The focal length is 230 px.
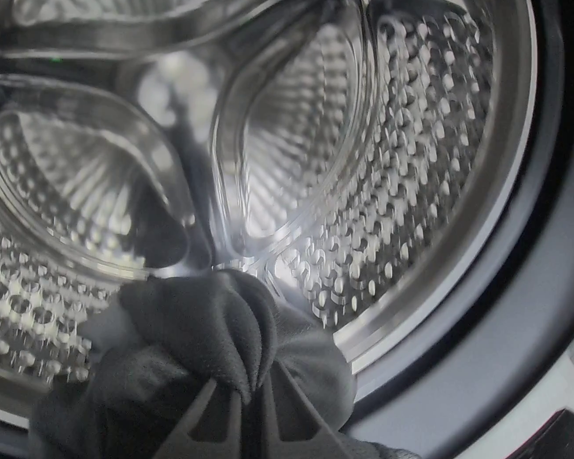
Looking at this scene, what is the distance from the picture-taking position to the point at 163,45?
159 mm

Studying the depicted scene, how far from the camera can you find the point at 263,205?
0.306 m

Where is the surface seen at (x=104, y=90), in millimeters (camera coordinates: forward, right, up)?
(153, -166, 136)

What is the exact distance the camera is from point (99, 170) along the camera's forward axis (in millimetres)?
191

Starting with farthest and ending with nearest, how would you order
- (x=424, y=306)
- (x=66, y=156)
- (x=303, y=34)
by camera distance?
1. (x=303, y=34)
2. (x=66, y=156)
3. (x=424, y=306)

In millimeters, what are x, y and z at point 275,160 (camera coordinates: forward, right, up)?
(277, -13, 85)

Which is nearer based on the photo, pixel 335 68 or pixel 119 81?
pixel 119 81

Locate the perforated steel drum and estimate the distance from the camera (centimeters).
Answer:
(175, 119), 19.8 centimeters

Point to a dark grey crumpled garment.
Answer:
(211,328)

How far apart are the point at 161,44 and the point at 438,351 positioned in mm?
316

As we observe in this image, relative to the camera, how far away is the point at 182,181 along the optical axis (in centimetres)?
23.5

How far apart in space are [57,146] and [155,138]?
0.110 metres

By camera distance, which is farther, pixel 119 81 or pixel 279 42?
pixel 279 42

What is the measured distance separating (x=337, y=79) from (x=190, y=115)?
6.88 inches

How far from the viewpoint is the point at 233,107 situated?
0.722 feet

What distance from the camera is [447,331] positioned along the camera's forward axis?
4.40 inches

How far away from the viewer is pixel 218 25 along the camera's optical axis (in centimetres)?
17.0

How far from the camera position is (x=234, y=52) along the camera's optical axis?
0.624ft

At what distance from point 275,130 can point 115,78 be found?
17.9 centimetres
